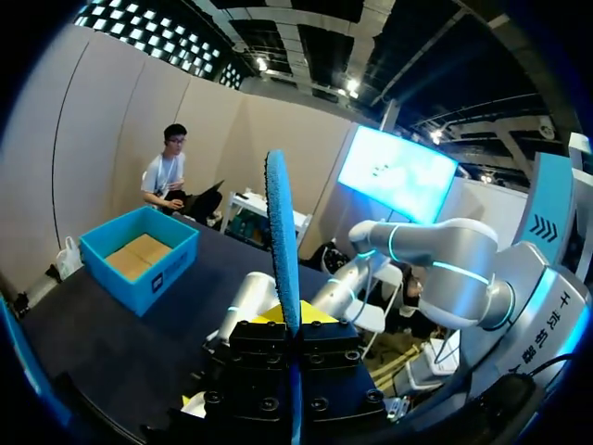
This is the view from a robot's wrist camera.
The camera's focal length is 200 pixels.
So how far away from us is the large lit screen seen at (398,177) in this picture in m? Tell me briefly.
It's 1.52 metres away.

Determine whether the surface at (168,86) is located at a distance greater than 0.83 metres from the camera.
Yes

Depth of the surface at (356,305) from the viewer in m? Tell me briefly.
It's about 1.44 metres away.

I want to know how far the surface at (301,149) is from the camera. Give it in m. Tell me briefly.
It's roughly 2.16 metres from the lens.

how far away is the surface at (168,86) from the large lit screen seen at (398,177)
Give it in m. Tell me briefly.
approx 2.57 metres

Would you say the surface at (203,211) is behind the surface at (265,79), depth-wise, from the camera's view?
No

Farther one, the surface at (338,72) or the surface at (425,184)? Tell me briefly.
Looks like the surface at (338,72).

